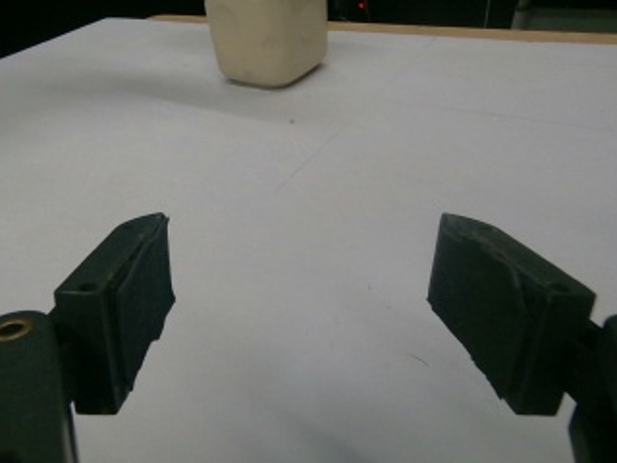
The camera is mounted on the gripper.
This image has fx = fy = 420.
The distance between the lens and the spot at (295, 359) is 15.6 centimeters.
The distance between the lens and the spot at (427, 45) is 39.7 centimeters.
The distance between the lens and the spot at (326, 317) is 17.0 centimeters.
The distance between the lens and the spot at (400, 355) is 15.6 centimeters.
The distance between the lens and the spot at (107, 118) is 33.3 centimeters.
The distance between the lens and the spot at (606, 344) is 6.8 centimeters.
